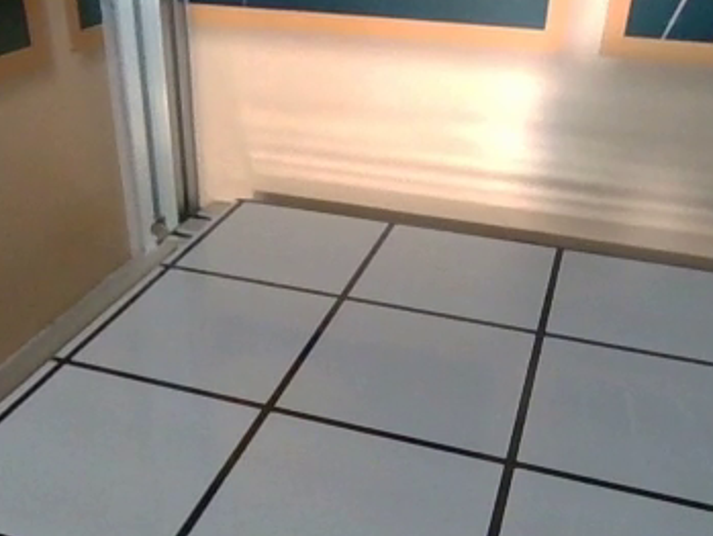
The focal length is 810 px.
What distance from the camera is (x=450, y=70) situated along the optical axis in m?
0.484

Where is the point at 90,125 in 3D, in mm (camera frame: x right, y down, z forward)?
(-160, -85, 490)

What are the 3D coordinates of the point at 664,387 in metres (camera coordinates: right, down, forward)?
(0.134, 0.052, 0.355)

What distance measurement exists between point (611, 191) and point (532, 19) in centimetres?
10.7

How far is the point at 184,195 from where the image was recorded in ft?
1.821

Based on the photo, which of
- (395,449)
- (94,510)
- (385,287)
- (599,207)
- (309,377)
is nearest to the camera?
(94,510)

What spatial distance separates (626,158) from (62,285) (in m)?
0.333

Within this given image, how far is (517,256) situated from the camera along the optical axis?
465 mm

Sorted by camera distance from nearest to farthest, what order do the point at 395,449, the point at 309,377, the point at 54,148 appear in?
the point at 395,449, the point at 309,377, the point at 54,148

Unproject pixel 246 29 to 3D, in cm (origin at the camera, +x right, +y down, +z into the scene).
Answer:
(-6.9, -14.6, 51.2)

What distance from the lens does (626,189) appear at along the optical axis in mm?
479

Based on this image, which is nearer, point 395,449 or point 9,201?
point 395,449

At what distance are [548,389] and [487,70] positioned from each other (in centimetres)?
20.8

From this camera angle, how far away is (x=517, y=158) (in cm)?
49.0

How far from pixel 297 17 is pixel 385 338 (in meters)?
0.222

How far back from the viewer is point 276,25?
19.91 inches

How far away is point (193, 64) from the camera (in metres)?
0.531

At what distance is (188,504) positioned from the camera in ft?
0.914

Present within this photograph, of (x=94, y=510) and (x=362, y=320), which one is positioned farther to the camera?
(x=362, y=320)

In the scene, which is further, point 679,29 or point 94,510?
point 679,29

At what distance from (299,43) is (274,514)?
12.55 inches

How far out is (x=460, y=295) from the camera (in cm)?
42.4

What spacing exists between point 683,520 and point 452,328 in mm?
145
